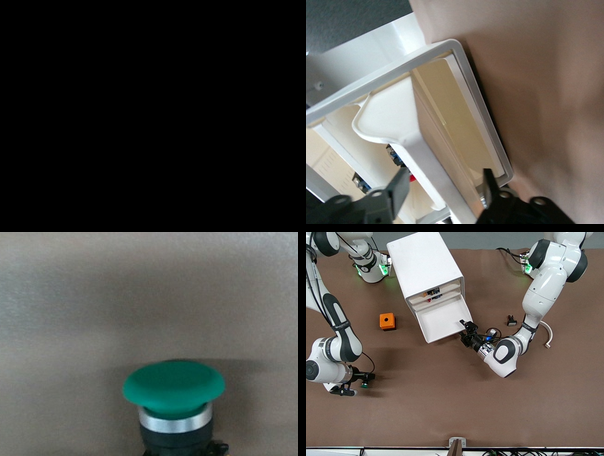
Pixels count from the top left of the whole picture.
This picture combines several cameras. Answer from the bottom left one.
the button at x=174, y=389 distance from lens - 5.2 inches
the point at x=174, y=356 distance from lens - 6.1 inches
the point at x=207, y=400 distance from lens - 5.2 inches
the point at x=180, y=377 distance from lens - 5.5 inches
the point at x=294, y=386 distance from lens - 5.8 inches
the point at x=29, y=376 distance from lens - 6.8 inches
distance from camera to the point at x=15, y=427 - 7.1 inches
